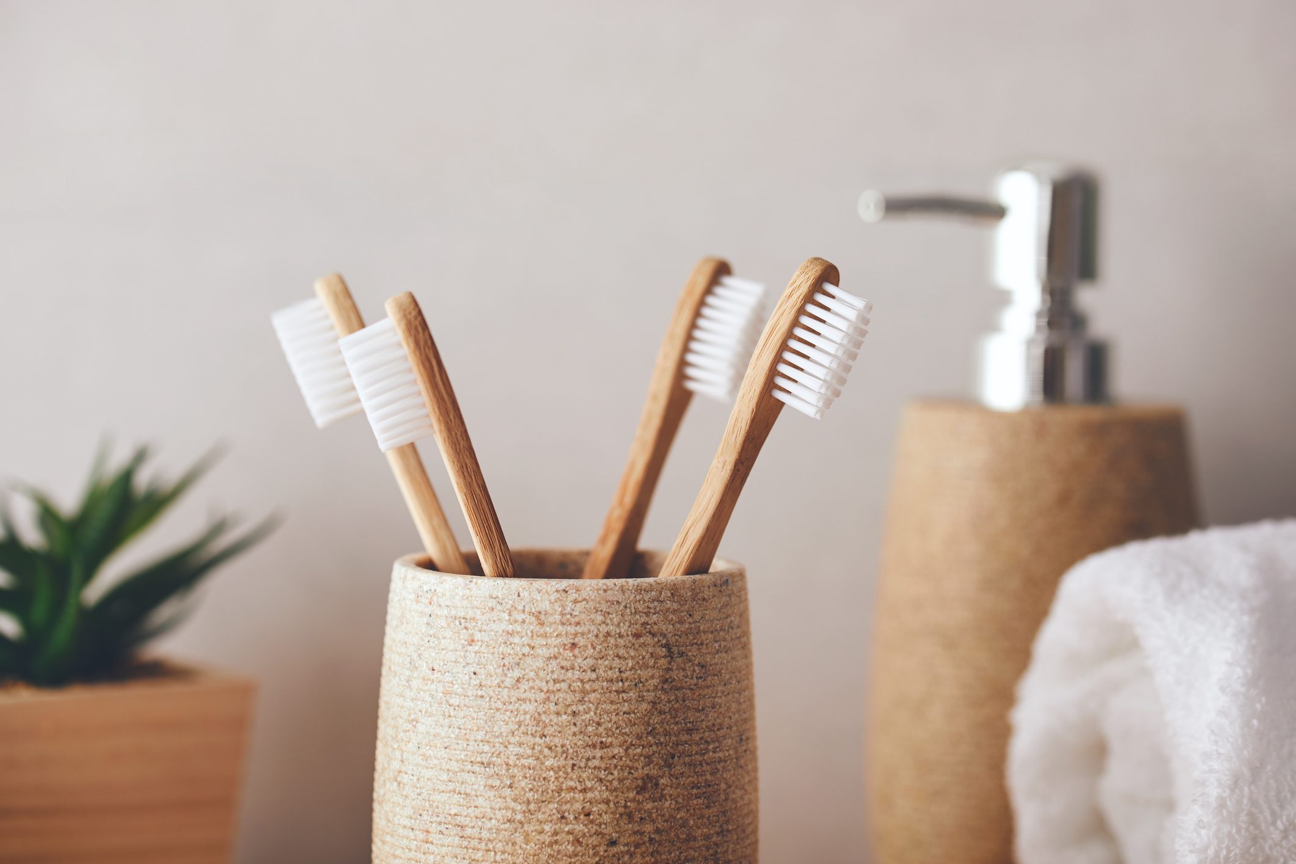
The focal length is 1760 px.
width of the pump nozzle @ (1033, 283) = 62 mm
width of the white toothbrush bristle @ (822, 350) = 13 mm
width of the green pointed leaf @ (153, 580) = 10 mm
